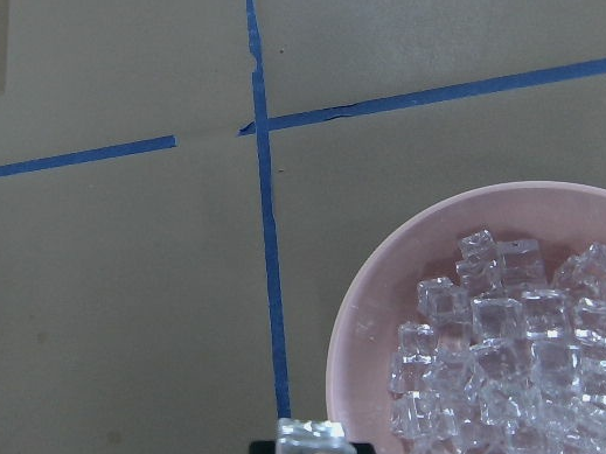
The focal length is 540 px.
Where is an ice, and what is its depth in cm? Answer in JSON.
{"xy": [547, 321], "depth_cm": 30.2}
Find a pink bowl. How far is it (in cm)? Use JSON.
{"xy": [570, 216], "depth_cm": 28.0}
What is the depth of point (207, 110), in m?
0.432
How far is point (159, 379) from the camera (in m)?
0.397
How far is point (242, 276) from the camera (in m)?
0.396
